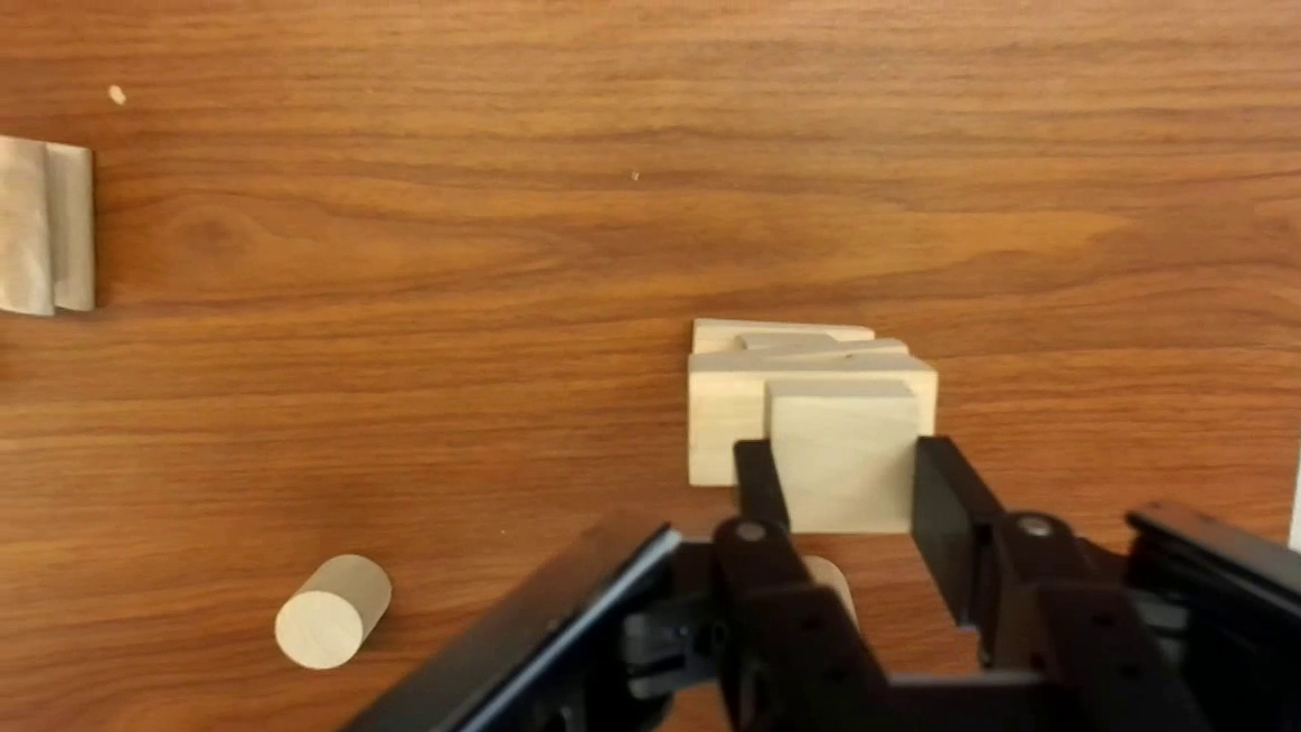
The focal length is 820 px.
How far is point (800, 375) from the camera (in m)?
0.186
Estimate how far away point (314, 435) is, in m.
0.300
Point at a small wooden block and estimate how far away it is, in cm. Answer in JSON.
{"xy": [842, 421], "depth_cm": 17.5}
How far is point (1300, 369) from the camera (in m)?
0.302
